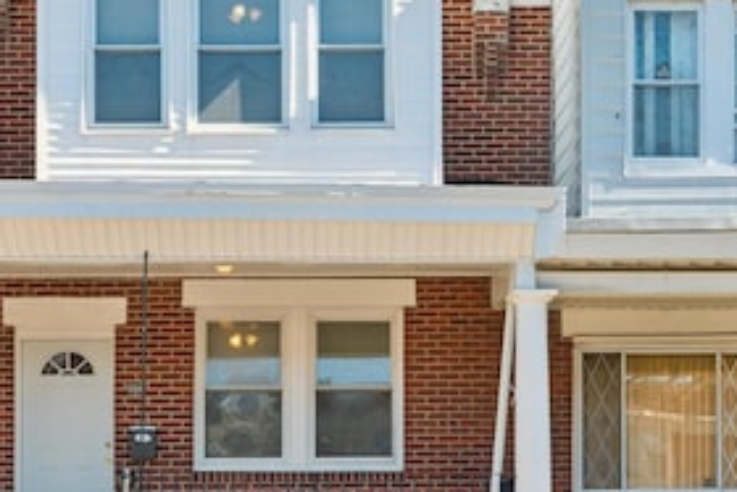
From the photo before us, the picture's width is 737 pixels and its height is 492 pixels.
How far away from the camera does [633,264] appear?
577 inches

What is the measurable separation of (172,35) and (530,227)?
3.75m

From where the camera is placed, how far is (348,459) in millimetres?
16316

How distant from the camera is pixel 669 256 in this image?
14410 millimetres

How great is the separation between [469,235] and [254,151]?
2207 millimetres

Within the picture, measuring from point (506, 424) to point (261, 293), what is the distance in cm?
269

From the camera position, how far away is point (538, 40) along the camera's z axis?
1677 cm

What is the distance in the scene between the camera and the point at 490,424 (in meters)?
16.4

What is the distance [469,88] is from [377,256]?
291cm

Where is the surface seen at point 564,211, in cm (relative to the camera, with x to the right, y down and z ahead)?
(170, -30, 1453)

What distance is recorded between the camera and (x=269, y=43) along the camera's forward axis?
15.3 m

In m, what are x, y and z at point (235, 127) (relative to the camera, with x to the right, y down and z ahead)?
(-1.22, -1.08, 15.03)

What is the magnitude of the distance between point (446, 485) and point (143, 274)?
12.3 feet

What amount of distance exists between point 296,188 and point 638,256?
3037mm

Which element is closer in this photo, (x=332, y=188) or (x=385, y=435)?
(x=332, y=188)

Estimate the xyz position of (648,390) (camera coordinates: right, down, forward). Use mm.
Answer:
(2838, 1473, 16946)

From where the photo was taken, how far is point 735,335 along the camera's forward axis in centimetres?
1675

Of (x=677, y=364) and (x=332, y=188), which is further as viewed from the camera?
(x=677, y=364)

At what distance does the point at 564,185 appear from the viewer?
16.1 meters

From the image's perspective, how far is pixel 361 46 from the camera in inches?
602
